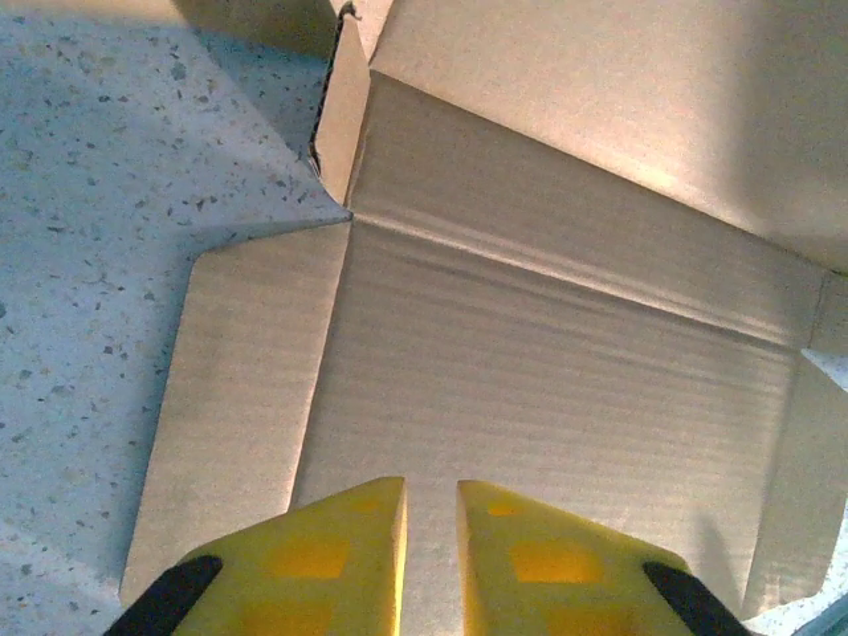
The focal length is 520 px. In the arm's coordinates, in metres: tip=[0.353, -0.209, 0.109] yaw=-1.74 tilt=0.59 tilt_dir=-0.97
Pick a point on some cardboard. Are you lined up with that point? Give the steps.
Cardboard: at (554, 331)
Going straight down, the gripper lands at: (313, 396)
Offset right in the image ≈ 0.102 m
Offset up in the image ≈ 0.018 m
Image right, in the arm's axes = (cos(yaw), sin(yaw)) = (cos(-1.74), sin(-1.74)) = (-0.168, -0.986)
Image up, in the arm's axes = (-sin(yaw), cos(yaw)) = (0.986, -0.168)
Move = offset right · image right + offset up · image up = 0.102 · (-0.168, -0.986) + 0.018 · (0.986, -0.168) = (0.001, -0.104) m
Goal = tip + move = (0.353, -0.209) + (0.001, -0.104) = (0.354, -0.313) m
Distance to move = √(0.001² + (-0.104)²) = 0.104 m
Lined up (within 0.02 m)? 0.104 ≥ 0.02, so no
